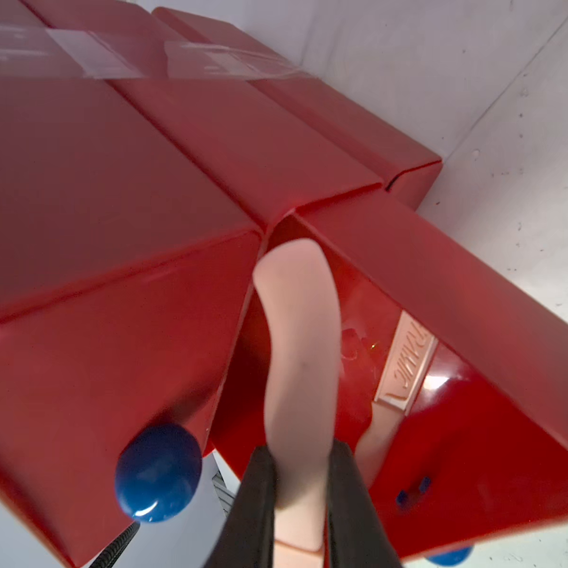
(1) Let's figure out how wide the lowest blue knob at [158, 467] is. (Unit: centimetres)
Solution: 2.9 cm
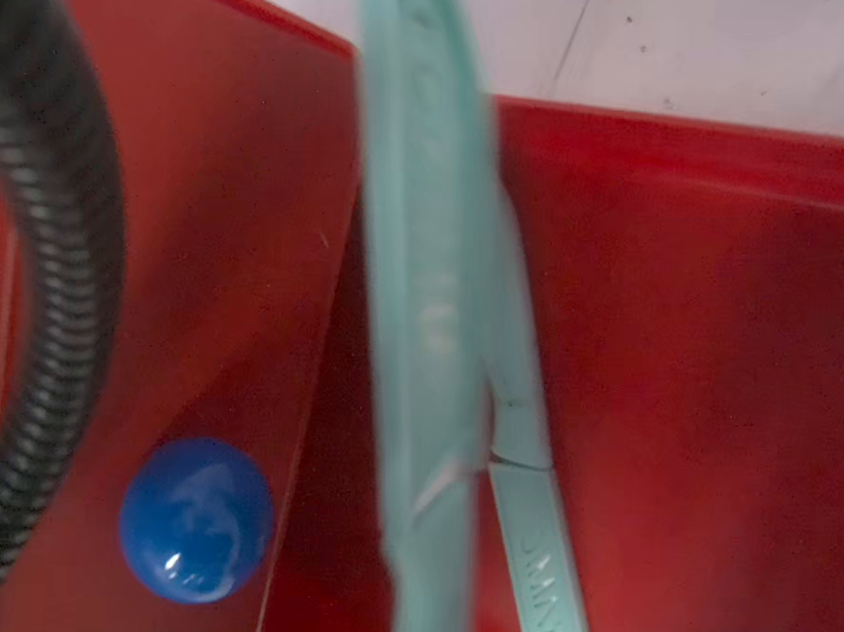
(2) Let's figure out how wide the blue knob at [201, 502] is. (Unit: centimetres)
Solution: 2.6 cm
